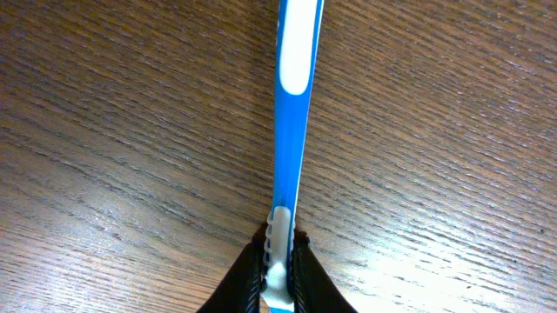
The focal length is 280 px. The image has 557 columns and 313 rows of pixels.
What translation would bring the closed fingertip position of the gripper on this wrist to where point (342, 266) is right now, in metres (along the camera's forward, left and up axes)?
(0.003, -0.023, -0.004)

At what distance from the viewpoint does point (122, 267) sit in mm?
99

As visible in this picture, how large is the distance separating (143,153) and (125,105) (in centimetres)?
1.5

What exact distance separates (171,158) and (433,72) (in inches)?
3.13

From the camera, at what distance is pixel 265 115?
0.267 feet

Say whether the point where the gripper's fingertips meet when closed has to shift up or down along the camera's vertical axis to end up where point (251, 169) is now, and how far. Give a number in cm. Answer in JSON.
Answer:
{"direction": "up", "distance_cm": 3.0}

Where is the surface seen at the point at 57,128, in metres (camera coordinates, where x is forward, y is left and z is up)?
(0.083, 0.065, 0.009)

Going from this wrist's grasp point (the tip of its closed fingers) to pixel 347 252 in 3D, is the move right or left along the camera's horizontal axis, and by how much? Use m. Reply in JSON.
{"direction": "right", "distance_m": 0.025}

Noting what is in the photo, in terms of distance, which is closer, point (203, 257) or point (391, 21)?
point (391, 21)

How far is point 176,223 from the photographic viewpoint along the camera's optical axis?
9.3 cm

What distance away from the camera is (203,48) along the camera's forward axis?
7.6cm

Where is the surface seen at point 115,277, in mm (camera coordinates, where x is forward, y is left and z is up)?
(100, 58, -43)

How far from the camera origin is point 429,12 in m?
0.073

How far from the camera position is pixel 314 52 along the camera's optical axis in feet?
0.225

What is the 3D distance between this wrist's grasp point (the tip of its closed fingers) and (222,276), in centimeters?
2.2

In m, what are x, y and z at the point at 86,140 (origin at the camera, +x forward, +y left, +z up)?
(0.084, 0.058, 0.005)

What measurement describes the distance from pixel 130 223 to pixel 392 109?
0.295 feet

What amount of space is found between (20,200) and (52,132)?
0.028m

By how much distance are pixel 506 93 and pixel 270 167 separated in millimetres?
71

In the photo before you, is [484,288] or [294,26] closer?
[294,26]

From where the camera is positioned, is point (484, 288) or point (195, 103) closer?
point (195, 103)

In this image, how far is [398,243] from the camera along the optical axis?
0.312 ft

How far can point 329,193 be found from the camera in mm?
89

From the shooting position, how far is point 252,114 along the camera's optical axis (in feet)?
0.268
